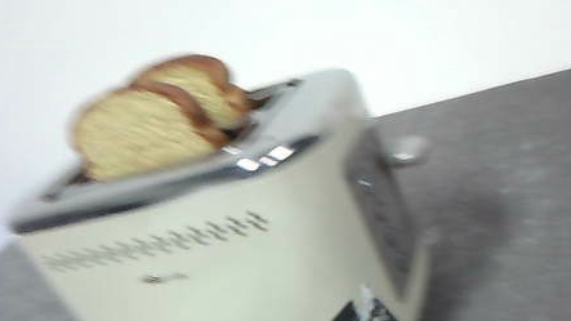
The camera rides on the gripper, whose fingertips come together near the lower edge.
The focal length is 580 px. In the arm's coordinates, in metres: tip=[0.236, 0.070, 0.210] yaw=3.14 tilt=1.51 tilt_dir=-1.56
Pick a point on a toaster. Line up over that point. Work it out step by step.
Toaster: at (227, 284)
Where the gripper would land: below the picture
Error right in the picture ~ -0.112 m
Error up in the picture ~ 0.190 m
Picture right, in the arm's axes = (cos(yaw), sin(yaw)) = (cos(3.14), sin(3.14)) = (-1.000, 0.002)
Picture up, in the arm's axes = (-sin(yaw), cos(yaw)) = (-0.002, -1.000)
Move = error right * picture right + error up * picture up = -0.112 * (-1.000, 0.002) + 0.190 * (-0.002, -1.000) = (0.112, -0.190) m
Target = tip + move = (0.236, 0.070) + (0.112, -0.190) = (0.348, -0.120) m
Distance to move = sqrt(0.112**2 + (-0.190)**2) = 0.221 m
Lined up already (within 0.02 m)? 0.221 >= 0.02, so no
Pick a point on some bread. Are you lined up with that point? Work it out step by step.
Bread: at (135, 134)
Where the gripper would land: below the picture
Error right in the picture ~ -0.143 m
Error up in the picture ~ 0.235 m
Picture right, in the arm's axes = (cos(yaw), sin(yaw)) = (cos(3.14), sin(3.14)) = (-1.000, 0.002)
Picture up, in the arm's axes = (-sin(yaw), cos(yaw)) = (-0.002, -1.000)
Move = error right * picture right + error up * picture up = -0.143 * (-1.000, 0.002) + 0.235 * (-0.002, -1.000) = (0.143, -0.235) m
Target = tip + move = (0.236, 0.070) + (0.143, -0.235) = (0.379, -0.165) m
Distance to move = sqrt(0.143**2 + (-0.235)**2) = 0.275 m
Lined up (within 0.02 m)? 0.275 >= 0.02, so no
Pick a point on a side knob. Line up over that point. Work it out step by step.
Side knob: at (405, 150)
Where the gripper would land: below the picture
Error right in the picture ~ 0.012 m
Error up in the picture ~ 0.260 m
Picture right, in the arm's axes = (cos(yaw), sin(yaw)) = (cos(3.14), sin(3.14)) = (-1.000, 0.002)
Picture up, in the arm's axes = (-sin(yaw), cos(yaw)) = (-0.002, -1.000)
Move = error right * picture right + error up * picture up = 0.012 * (-1.000, 0.002) + 0.260 * (-0.002, -1.000) = (-0.013, -0.260) m
Target = tip + move = (0.236, 0.070) + (-0.013, -0.260) = (0.223, -0.190) m
Distance to move = sqrt((-0.013)**2 + (-0.260)**2) = 0.260 m
Lined up already (within 0.02 m)? 0.260 >= 0.02, so no
